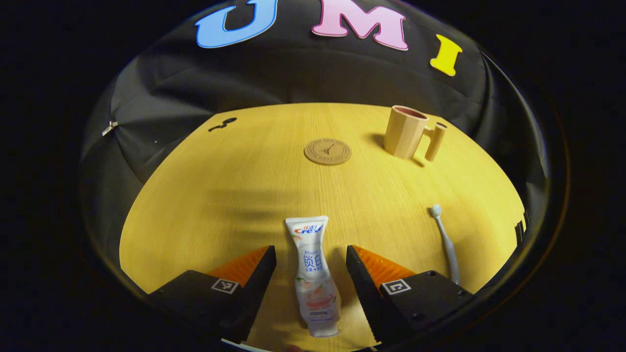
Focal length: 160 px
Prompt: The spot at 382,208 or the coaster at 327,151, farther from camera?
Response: coaster at 327,151

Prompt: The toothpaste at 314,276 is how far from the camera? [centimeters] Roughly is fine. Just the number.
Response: 11

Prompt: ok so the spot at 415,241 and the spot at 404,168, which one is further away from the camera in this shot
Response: spot at 404,168

